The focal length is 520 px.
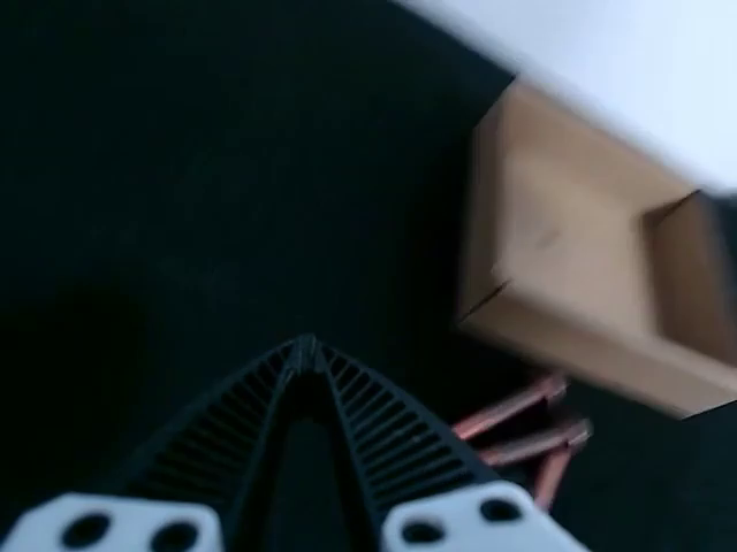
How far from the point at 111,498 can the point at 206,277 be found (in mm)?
144

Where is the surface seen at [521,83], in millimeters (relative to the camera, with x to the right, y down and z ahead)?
(90, -115, 310)

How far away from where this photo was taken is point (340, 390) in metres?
0.109

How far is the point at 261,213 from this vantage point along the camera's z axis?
9.58 inches

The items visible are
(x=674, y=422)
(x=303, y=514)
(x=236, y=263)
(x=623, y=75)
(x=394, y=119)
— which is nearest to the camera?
(x=303, y=514)

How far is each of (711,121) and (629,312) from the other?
0.220 metres

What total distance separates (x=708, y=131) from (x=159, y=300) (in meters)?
0.435

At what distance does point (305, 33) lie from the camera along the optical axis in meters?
0.341

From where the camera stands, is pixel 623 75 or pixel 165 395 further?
pixel 623 75

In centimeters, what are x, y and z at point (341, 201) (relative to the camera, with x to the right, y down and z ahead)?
(-1.4, -3.9, 26.7)

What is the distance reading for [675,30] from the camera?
36.9 centimetres

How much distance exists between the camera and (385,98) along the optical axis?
33.2 centimetres

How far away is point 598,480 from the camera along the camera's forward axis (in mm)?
230

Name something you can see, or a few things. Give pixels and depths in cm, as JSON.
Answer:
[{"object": "black table", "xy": [173, 173], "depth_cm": 23.7}, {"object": "cardboard box", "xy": [576, 265], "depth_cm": 30.6}]

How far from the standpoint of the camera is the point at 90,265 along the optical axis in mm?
198

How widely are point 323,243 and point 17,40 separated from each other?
0.573 feet

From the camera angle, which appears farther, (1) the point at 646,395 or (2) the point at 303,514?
(1) the point at 646,395

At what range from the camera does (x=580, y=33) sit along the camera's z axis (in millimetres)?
387
